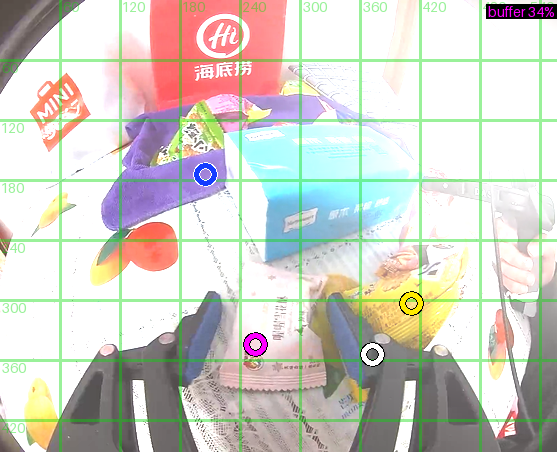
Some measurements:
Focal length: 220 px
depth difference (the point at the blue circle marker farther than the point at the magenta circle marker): 7.2 centimeters
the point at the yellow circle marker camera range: 7.5 centimeters
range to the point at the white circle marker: 6.4 centimeters
